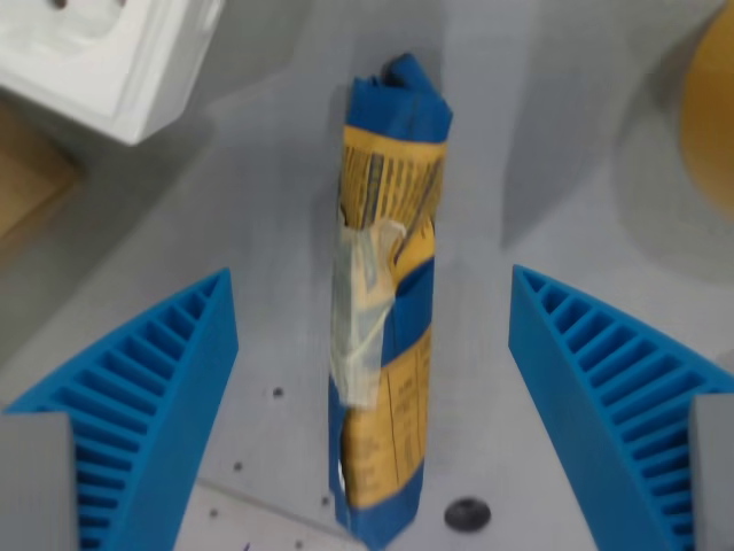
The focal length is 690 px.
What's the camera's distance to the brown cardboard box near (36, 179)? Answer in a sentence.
I'd say 7.4 in.

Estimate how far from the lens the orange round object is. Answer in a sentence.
The orange round object sits about 7.6 in away.

